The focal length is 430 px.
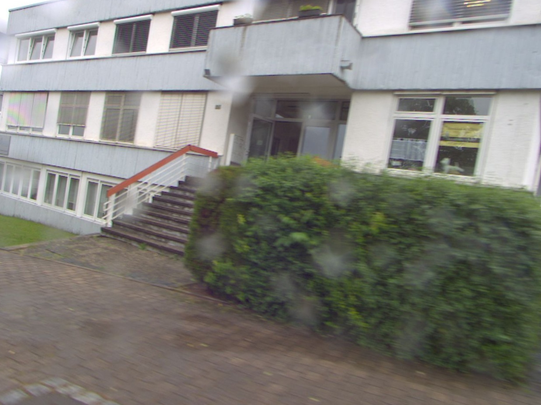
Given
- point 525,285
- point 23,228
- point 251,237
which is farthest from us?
point 23,228

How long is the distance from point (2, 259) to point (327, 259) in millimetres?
5862

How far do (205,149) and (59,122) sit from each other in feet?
31.2

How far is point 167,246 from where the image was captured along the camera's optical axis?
890 centimetres

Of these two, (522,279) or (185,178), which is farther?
(185,178)

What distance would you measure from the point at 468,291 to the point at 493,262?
0.39 meters

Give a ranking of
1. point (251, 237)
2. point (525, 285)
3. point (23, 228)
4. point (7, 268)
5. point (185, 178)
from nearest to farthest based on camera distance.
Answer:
point (525, 285)
point (251, 237)
point (7, 268)
point (185, 178)
point (23, 228)

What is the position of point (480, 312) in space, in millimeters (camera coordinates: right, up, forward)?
(2244, -1149, 4873)

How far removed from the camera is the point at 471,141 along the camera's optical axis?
10250 millimetres

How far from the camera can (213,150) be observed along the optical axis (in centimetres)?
1390

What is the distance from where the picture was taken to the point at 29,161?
19581mm

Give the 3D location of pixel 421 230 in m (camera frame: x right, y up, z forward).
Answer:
(1.72, -0.32, 5.17)

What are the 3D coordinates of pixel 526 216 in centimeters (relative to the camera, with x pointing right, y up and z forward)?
(267, -15, 485)

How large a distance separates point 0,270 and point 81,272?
124 cm

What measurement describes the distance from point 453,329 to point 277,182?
269 cm

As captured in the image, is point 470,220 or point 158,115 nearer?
point 470,220

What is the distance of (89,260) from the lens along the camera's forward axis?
7.93 meters

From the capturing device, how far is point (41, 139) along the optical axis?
61.9 ft

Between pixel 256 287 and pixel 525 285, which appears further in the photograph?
pixel 256 287

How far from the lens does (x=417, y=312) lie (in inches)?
200

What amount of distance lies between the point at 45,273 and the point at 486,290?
6.17 m

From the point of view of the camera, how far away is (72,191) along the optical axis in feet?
59.4

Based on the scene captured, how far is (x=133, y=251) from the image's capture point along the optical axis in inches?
349
